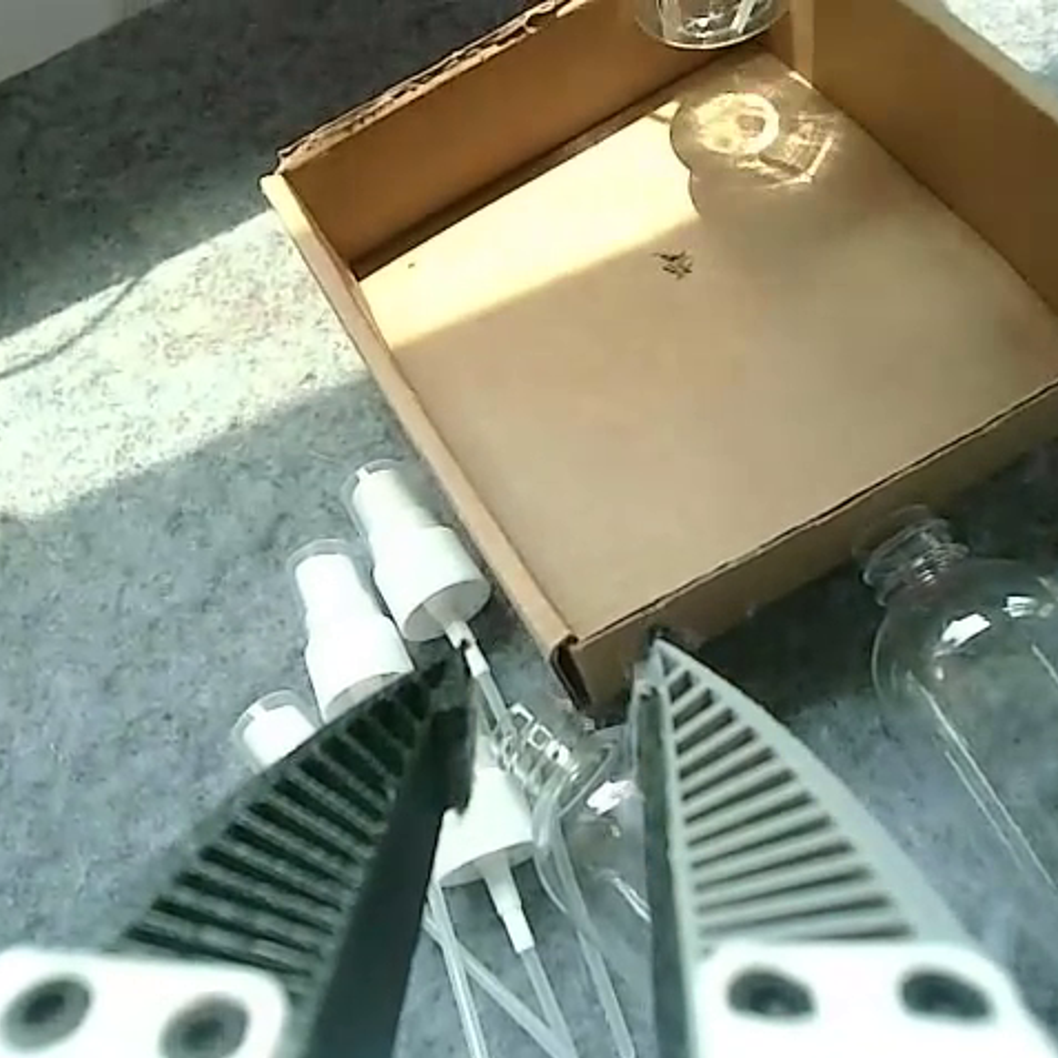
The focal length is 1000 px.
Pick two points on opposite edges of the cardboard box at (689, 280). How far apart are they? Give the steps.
Actual size ≈ 15.5 cm
Edge pixels: (416, 443), (1031, 79)
Apparent size = √((1031 - 416)² + (443 - 79)²) = 715 px
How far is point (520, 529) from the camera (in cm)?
24.1
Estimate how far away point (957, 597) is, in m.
0.192
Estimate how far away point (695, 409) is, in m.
0.244
